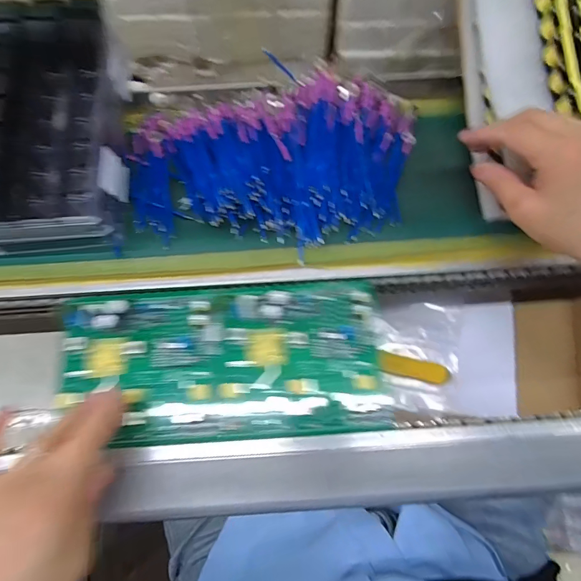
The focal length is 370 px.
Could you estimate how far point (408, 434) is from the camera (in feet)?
0.90

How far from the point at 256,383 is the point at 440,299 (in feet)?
0.77

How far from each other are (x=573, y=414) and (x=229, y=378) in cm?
26.7

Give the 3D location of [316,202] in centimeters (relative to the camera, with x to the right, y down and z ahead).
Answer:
(2.3, -7.7, 32.4)

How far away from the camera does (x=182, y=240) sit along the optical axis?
1.071 ft

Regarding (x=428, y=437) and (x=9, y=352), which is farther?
(x=9, y=352)

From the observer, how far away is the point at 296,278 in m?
0.32

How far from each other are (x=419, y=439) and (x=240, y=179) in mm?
249

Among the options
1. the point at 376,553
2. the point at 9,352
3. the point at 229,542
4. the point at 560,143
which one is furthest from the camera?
the point at 9,352

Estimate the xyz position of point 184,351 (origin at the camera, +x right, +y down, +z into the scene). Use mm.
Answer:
(-87, 50, 304)

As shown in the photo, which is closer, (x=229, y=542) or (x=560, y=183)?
(x=560, y=183)

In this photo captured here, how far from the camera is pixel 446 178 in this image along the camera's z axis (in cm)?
36.6

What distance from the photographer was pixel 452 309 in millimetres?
410

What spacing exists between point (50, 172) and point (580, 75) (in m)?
0.43

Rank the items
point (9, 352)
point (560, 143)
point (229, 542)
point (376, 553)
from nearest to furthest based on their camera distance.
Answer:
point (560, 143), point (376, 553), point (229, 542), point (9, 352)

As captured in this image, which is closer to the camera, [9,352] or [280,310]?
[280,310]

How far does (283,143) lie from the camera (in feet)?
1.09

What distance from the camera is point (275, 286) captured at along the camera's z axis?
1.069 ft

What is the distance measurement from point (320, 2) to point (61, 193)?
1.173 feet

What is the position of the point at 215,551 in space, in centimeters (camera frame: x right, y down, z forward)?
(-7.7, 26.7, 37.9)

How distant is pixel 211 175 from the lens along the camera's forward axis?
314 mm

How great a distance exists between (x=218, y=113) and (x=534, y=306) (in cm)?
39.1

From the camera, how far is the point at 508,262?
0.33 meters
